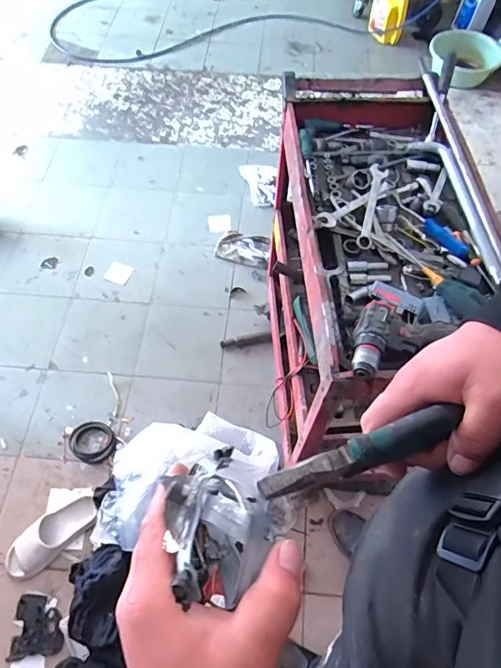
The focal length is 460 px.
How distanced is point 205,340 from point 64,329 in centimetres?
50.8

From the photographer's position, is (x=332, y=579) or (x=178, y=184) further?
(x=178, y=184)

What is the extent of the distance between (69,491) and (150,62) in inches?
86.91

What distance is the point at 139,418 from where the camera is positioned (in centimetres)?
150.7

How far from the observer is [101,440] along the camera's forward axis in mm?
1450

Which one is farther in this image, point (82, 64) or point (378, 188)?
point (82, 64)

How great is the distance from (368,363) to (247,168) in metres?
1.62

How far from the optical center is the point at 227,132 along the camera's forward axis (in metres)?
2.18

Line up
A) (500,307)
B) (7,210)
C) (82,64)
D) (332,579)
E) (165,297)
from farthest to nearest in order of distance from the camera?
(82,64), (7,210), (165,297), (332,579), (500,307)

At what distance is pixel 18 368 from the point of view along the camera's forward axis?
159.1 cm

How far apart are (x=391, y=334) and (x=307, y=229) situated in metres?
0.27

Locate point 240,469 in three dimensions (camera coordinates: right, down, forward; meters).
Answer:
(-0.029, 0.380, 1.296)

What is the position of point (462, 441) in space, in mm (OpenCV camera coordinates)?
(145, 74, 315)

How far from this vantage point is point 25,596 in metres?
1.24

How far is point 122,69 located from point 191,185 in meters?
0.91

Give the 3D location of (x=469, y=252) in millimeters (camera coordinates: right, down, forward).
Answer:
(415, -155, 871)

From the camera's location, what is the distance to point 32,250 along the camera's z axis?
5.958 feet

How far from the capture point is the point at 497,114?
2.37m

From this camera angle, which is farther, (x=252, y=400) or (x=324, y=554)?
(x=252, y=400)

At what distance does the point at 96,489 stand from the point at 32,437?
0.29m

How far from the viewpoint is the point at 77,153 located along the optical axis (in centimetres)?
210.1

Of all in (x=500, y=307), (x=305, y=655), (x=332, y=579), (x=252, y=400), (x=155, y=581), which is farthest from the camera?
(x=252, y=400)

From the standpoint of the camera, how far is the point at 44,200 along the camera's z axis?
6.348ft
